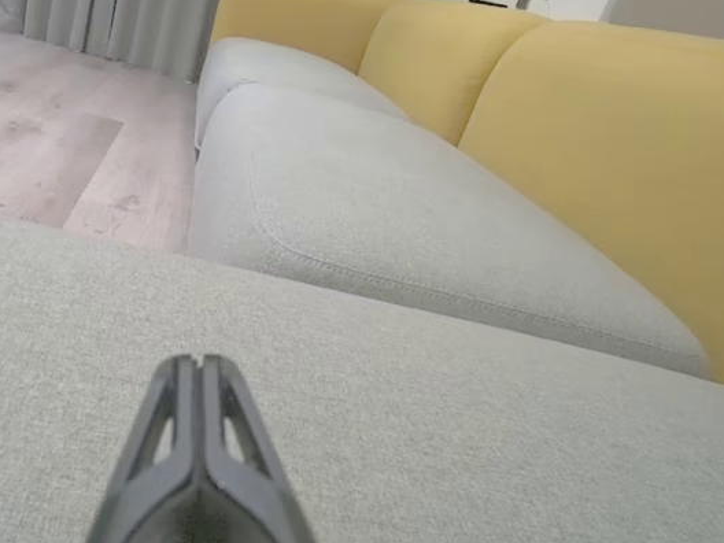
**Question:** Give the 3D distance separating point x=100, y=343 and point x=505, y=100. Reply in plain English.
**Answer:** The Euclidean distance from point x=100, y=343 to point x=505, y=100 measures 1422 mm.

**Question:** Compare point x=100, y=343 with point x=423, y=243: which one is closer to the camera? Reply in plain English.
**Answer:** Looking at point x=100, y=343 and point x=423, y=243, what sits nearer the lens is point x=100, y=343.

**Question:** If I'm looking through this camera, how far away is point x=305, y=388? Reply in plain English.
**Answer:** The distance between the lens and point x=305, y=388 is 331 mm.

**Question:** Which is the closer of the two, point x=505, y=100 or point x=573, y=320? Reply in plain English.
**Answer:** In the depth comparison of point x=505, y=100 and point x=573, y=320, the closer one is point x=573, y=320.

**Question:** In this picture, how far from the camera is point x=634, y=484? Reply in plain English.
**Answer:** The camera sees point x=634, y=484 at a depth of 361 mm.

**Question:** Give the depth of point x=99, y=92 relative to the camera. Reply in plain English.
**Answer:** Point x=99, y=92 has a depth from the camera of 2566 mm.

